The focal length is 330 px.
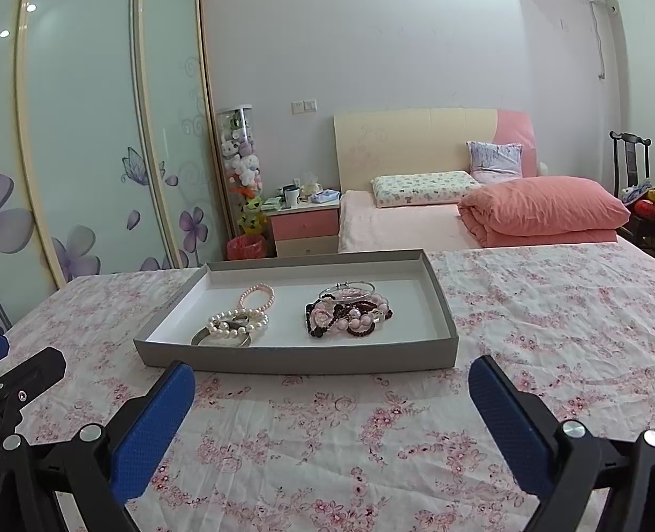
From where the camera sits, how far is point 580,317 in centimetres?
29.4

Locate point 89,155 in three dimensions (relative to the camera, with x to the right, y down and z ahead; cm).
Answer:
(-97.1, -44.9, 103.1)

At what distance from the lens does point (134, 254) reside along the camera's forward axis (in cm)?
135.5

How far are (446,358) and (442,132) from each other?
7.084ft

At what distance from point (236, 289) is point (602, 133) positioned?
3145 mm

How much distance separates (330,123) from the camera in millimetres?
2169

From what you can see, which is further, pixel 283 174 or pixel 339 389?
pixel 283 174

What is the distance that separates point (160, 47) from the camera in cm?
142.7

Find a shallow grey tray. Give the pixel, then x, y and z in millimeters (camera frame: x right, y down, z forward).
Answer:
(301, 360), at (-23, 83, 281)

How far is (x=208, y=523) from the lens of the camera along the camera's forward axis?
0.156 meters

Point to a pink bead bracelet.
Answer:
(257, 296)

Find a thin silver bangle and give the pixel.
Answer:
(342, 298)

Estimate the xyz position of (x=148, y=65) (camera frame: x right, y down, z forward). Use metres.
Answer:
(-0.966, -1.078, 1.342)

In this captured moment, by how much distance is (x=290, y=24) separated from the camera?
1.881 metres

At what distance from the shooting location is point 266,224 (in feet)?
7.301

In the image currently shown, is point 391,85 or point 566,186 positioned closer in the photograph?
point 566,186

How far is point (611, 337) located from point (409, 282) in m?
0.271

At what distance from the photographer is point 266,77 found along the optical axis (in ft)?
6.735

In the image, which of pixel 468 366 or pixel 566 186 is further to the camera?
pixel 566 186

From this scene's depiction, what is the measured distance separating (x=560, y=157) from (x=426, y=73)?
1.295 meters
